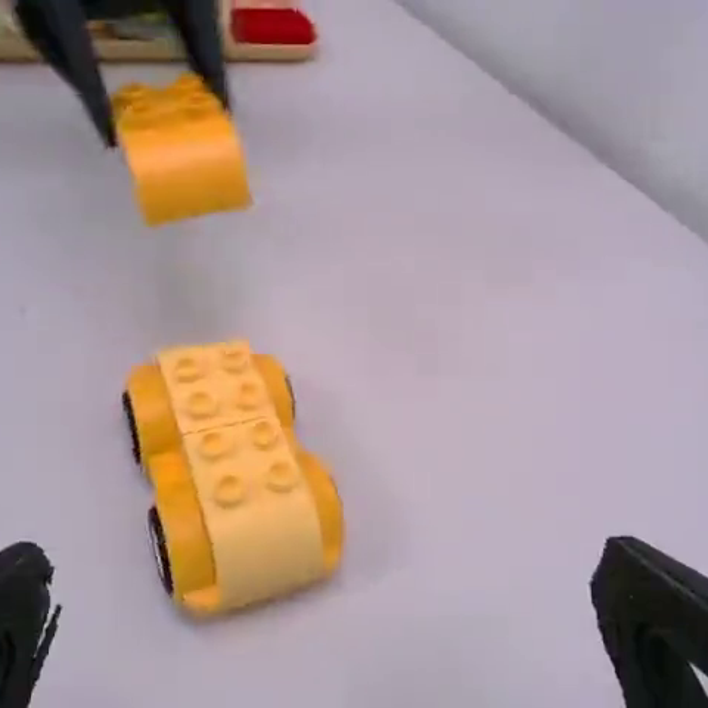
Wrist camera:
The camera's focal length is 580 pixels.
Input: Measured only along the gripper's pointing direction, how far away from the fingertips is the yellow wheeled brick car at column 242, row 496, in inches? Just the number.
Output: 2.8
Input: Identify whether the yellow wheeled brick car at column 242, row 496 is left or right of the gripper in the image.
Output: left
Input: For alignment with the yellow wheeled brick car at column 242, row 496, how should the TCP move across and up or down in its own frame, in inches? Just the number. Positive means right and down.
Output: -1.0, 1.6
